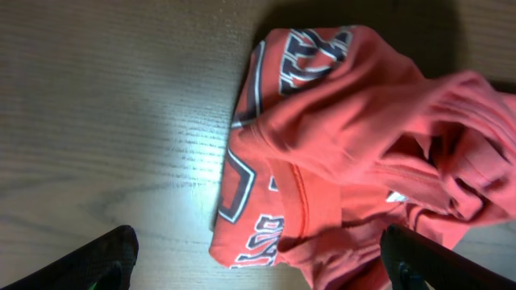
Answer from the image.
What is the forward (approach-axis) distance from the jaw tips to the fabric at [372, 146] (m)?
The fabric at [372, 146] is 0.051 m ahead.
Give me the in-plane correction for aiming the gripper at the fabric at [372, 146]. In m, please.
0.059 m right and 0.012 m up to line up with the fabric at [372, 146].
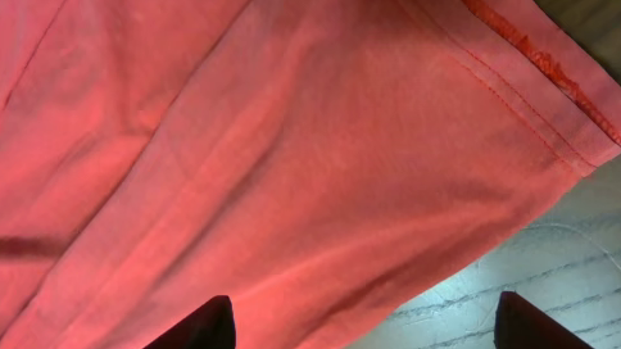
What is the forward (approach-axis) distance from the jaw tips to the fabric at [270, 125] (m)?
The fabric at [270, 125] is 0.133 m ahead.
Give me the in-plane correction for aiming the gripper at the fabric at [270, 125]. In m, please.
0.048 m left and 0.006 m up to line up with the fabric at [270, 125].
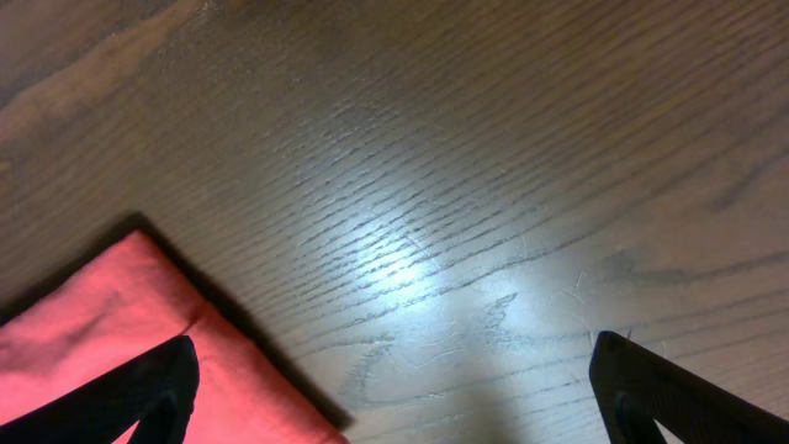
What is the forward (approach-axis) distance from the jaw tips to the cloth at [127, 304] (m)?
The cloth at [127, 304] is 0.101 m ahead.
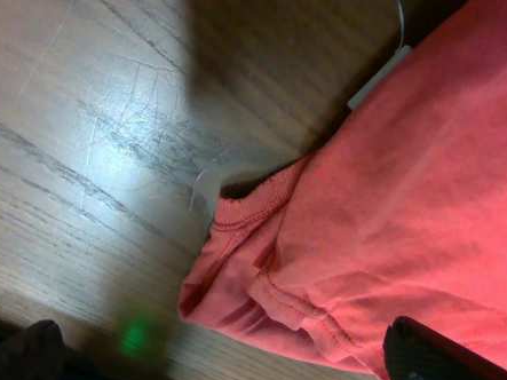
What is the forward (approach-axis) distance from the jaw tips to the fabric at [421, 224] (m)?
The fabric at [421, 224] is 0.074 m ahead.
